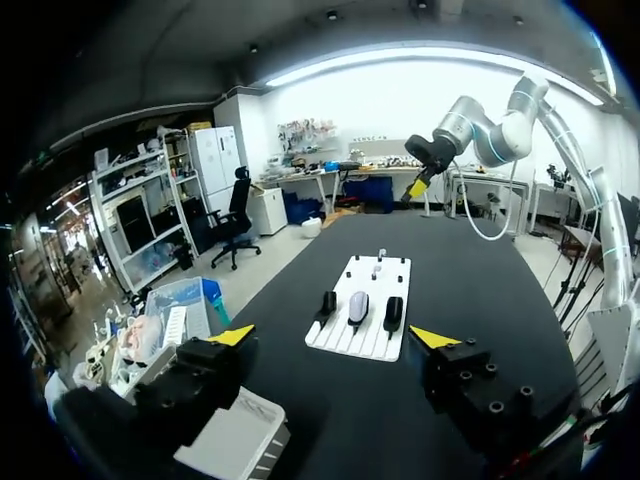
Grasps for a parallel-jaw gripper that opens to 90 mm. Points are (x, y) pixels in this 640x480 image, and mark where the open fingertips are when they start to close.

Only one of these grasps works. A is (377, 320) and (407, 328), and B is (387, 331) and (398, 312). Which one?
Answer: A

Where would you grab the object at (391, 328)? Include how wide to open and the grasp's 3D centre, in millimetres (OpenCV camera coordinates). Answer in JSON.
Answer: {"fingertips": [[379, 320], [407, 323]], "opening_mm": 49, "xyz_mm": [99, 119, 336]}

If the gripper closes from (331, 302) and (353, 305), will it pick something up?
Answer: No

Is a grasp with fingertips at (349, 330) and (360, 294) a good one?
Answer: Yes

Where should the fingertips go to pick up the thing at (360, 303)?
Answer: [[346, 309], [371, 313]]

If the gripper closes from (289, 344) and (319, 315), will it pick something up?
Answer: No

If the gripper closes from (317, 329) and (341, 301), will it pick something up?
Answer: Yes

